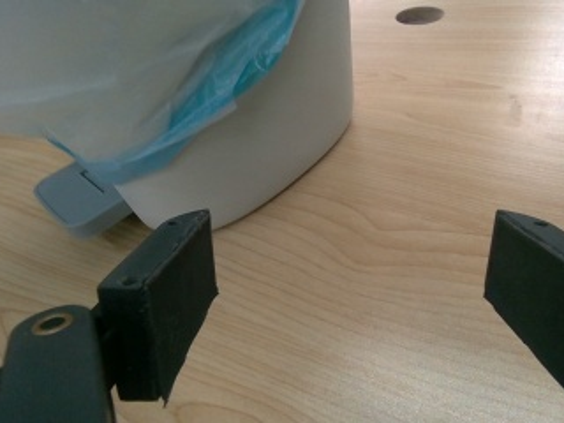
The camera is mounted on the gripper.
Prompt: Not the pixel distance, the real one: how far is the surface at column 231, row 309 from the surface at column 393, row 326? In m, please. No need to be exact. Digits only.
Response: 0.08

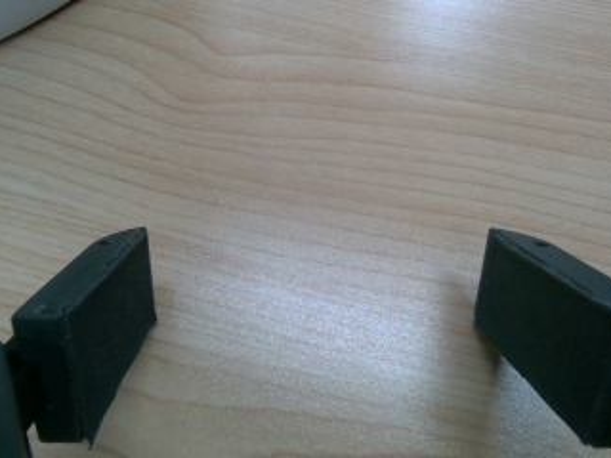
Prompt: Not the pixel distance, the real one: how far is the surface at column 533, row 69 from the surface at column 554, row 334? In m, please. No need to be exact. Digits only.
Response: 0.11

